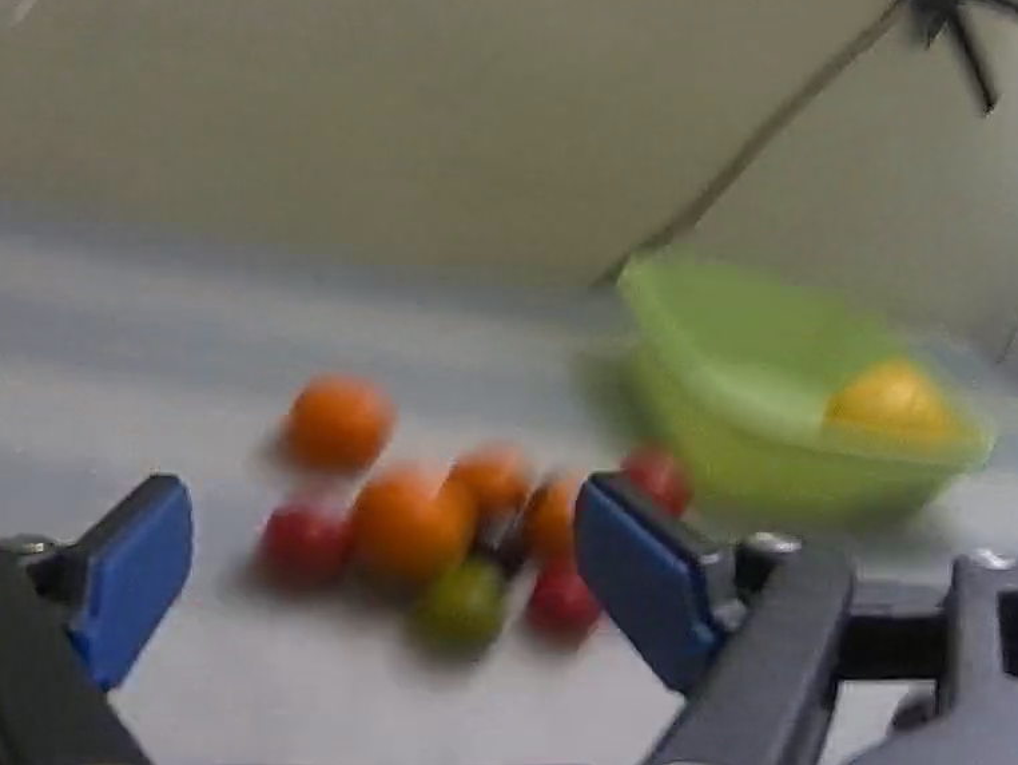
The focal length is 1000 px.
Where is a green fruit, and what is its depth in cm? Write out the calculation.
Location: (458, 609)
Edges: (424, 636), (506, 582)
Size in pixels = sqrt((506 - 424)**2 + (636 - 582)**2) = 98 px
Actual size ~ 3.2 cm
Distance = focal length * actual size / size in pixels = 1000 * 3.2 / 98 = 32.7 cm
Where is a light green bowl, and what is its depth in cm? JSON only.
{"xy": [742, 361], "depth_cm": 56.4}
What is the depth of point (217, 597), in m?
0.32
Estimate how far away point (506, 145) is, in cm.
59.8
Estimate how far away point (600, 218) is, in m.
0.63
